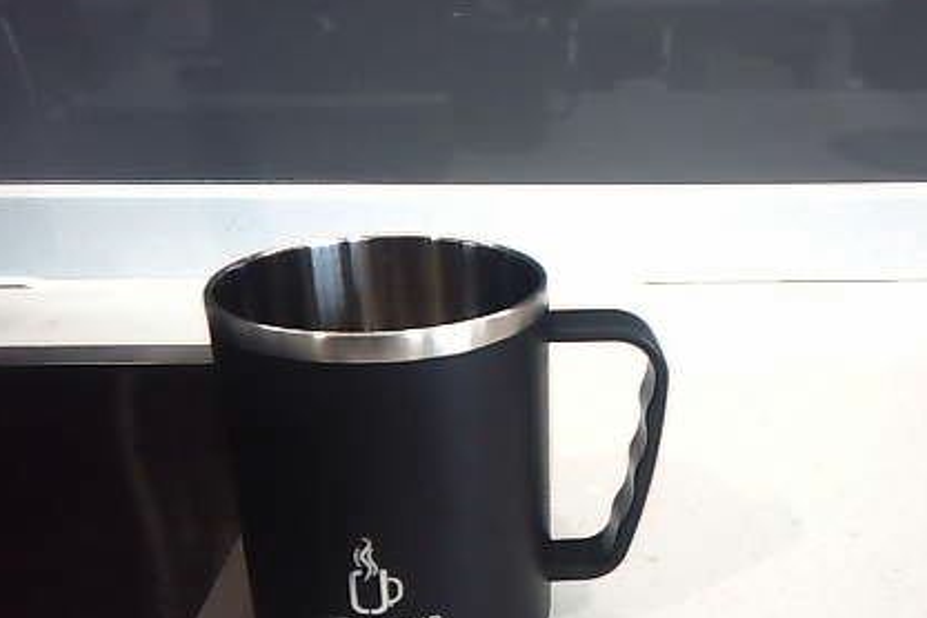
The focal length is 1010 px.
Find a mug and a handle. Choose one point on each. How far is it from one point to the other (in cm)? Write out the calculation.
Mug: at (381, 363), depth ≈ 22.0 cm
Handle: at (574, 559), depth ≈ 28.5 cm
Difference in the image plane ≈ 6.6 cm
Depth difference = 28.5 − 22.0 = 6.5 cm
Total distance = √(difference in the image plane² + depth difference²) = √(6.6² + 6.5²) = 9.3 cm
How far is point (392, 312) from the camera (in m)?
0.287
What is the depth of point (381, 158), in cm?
59.5
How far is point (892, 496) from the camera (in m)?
0.377
